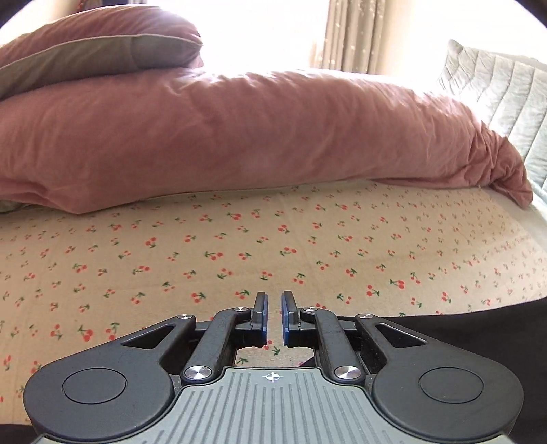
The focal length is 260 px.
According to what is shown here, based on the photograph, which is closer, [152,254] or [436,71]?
[152,254]

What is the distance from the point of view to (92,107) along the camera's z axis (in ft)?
0.72

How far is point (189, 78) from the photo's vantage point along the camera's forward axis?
281 mm

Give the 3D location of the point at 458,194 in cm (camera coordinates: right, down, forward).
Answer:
(41.5, -9.4, 46.1)

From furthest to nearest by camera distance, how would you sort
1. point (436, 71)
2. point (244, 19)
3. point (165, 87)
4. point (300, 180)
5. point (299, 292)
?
point (244, 19) → point (436, 71) → point (300, 180) → point (165, 87) → point (299, 292)

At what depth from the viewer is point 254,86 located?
282 mm

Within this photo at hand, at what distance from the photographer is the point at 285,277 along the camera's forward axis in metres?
0.24

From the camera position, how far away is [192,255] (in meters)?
0.25

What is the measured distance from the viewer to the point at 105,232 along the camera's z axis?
25.8 cm

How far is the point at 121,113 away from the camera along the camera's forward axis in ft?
0.76

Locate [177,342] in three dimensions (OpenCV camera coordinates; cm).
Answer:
(-3.2, 3.6, 7.7)

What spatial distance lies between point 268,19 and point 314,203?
2009 millimetres

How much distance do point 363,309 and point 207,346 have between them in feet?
0.59

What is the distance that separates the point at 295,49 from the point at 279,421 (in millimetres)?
2251

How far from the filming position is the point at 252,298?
0.718 feet

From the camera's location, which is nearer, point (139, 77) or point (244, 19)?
point (139, 77)

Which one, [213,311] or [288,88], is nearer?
[213,311]

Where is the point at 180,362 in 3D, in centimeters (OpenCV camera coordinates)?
(-3.2, 4.3, 7.5)

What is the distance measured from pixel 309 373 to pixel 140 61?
1.368 ft

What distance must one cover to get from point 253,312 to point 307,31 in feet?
7.40

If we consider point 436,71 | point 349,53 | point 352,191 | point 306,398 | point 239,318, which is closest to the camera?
point 306,398

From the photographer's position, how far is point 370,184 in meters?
0.42

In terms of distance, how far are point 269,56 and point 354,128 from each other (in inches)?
73.29
